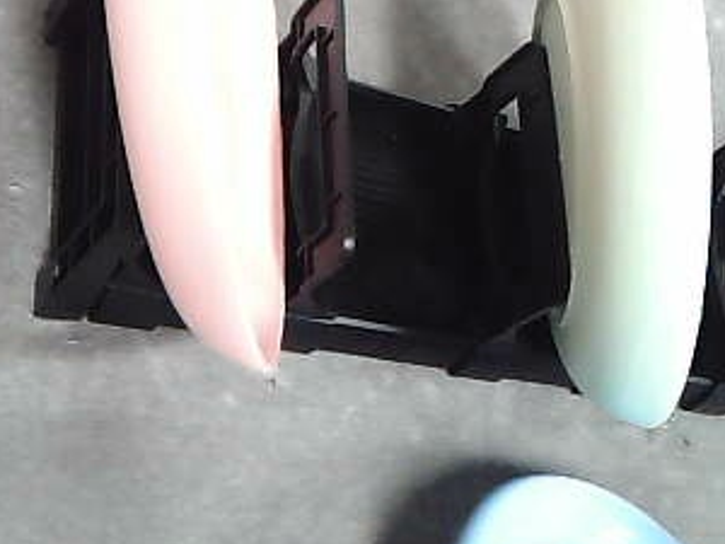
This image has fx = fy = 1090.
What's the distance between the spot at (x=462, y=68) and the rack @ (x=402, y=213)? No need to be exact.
roughly 0.10m
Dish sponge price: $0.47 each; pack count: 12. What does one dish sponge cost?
$0.47
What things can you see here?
A black rack holding a pink dish and a pale greenish one, with a light blue rounded object on a grey surface.
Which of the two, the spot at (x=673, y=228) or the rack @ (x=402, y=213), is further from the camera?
the rack @ (x=402, y=213)
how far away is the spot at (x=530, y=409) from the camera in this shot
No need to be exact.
roughly 0.47m
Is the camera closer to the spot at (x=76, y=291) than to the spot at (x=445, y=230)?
yes
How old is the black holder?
Can't tell from the photo.
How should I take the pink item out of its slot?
Grip its rim and lift gently.
